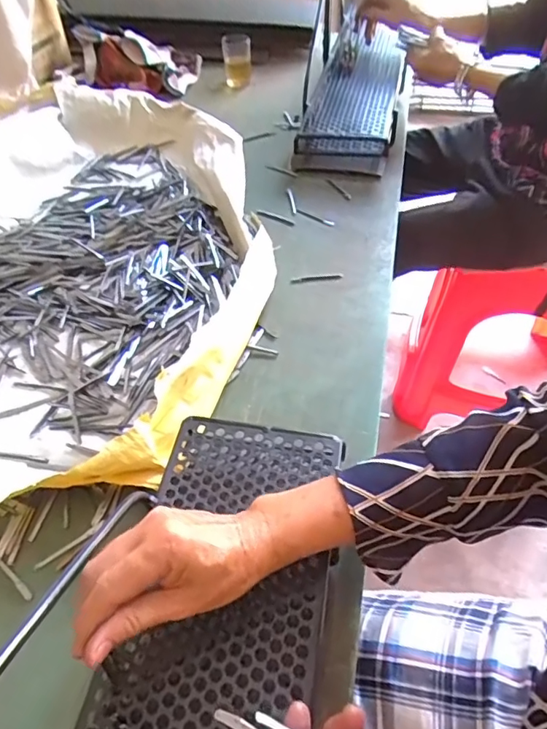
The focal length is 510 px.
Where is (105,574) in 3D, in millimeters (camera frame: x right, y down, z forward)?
(-94, 118, 284)

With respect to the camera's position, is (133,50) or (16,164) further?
(133,50)

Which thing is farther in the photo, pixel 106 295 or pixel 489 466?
pixel 106 295

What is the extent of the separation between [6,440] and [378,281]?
47.9 centimetres

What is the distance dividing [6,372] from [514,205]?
2.508ft

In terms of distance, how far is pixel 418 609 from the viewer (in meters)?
0.460

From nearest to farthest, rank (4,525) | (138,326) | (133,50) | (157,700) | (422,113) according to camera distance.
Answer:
(157,700) < (4,525) < (138,326) < (133,50) < (422,113)

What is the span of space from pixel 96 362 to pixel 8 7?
2.816 ft

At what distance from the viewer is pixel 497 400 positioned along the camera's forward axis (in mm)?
1082

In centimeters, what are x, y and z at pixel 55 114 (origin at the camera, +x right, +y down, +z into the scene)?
(-38.2, -43.8, 88.7)

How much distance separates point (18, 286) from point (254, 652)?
21.88 inches

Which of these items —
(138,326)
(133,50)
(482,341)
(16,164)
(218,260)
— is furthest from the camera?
(482,341)

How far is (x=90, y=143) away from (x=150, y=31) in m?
0.426

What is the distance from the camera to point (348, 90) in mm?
925

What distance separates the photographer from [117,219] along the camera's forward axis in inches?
30.56

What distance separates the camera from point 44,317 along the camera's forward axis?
64.9cm

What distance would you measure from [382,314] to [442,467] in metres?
0.323

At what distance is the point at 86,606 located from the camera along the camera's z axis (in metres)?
0.284

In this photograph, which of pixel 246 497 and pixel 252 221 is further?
pixel 252 221

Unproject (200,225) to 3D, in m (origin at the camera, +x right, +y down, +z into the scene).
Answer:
(-0.107, -0.202, 0.739)

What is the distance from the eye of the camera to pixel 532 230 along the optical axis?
0.798 metres

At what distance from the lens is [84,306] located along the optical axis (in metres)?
0.654

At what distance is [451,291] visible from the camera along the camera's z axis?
38.67 inches
